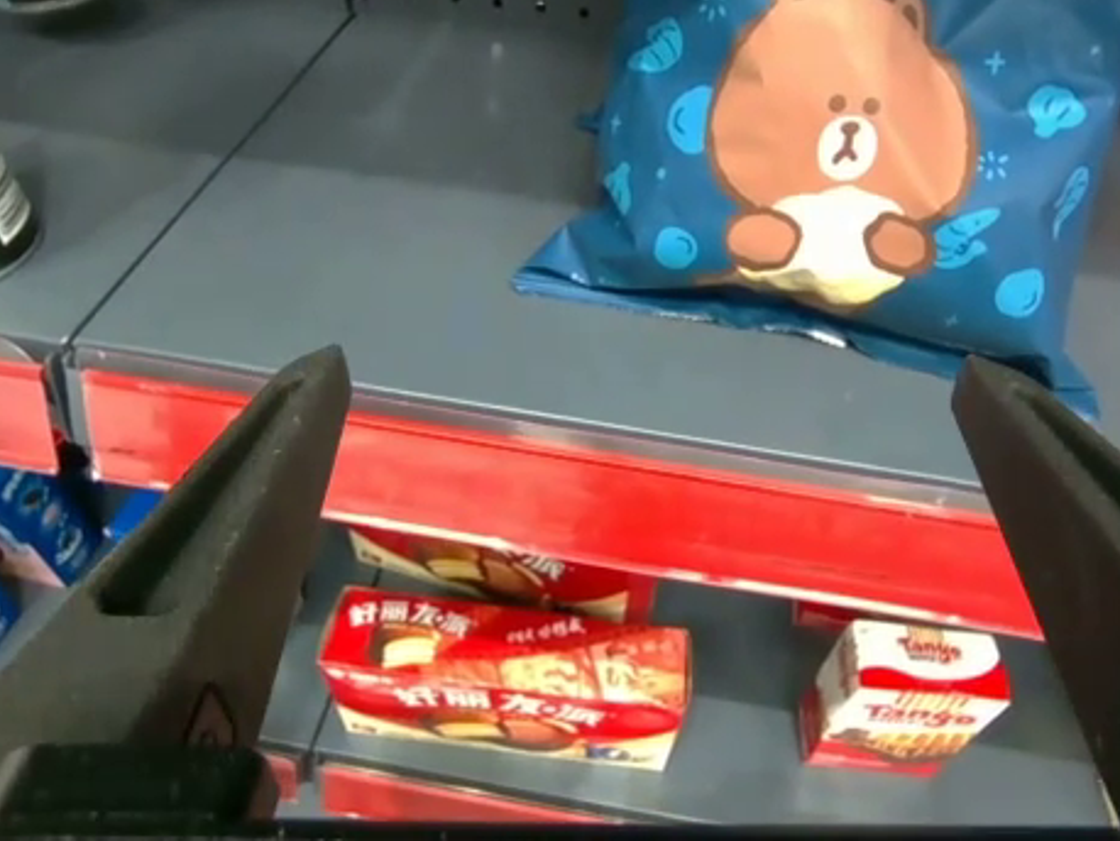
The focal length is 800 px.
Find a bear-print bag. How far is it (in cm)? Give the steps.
Location: (862, 108)
Edges: (609, 95), (1096, 181)
Span in pixels = √((1096 - 609)² + (181 - 95)²) = 495 px
Actual span ≈ 16.8 cm
Distance from the camera = focal length · actual span / span in pixels = 800 · 16.8 / 495 = 27.2 cm
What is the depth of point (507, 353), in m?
0.291
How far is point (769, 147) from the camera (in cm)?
26.7
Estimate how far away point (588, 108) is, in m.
0.414
